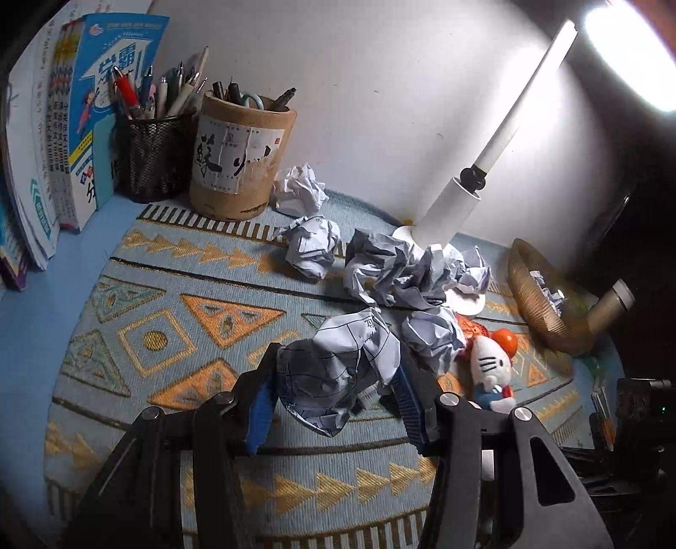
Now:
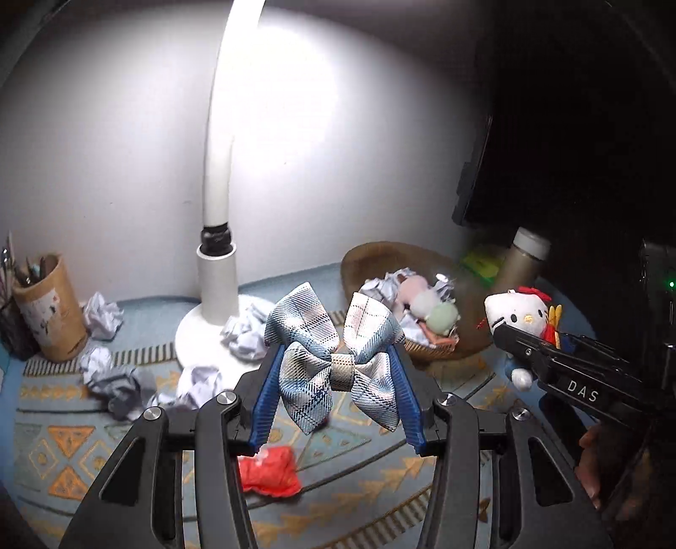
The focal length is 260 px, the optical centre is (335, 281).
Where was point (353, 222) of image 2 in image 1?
[521, 218]
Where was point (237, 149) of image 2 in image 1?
[492, 120]
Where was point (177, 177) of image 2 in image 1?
[443, 111]
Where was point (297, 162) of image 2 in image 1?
[518, 154]
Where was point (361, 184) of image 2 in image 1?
[539, 193]
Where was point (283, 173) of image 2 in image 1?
[507, 157]
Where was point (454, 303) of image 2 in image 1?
[559, 314]
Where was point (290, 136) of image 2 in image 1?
[523, 133]
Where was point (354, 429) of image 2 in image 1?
[515, 376]
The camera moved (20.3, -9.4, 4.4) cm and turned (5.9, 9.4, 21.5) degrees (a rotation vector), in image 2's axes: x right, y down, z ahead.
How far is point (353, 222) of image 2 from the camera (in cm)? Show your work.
In image 1: (521, 218)
Lens distortion: too large to triangulate
Depth ≈ 42.7 cm
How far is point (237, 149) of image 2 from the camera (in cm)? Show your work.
In image 1: (492, 120)
Lens distortion: too large to triangulate
Depth ≈ 27.5 cm
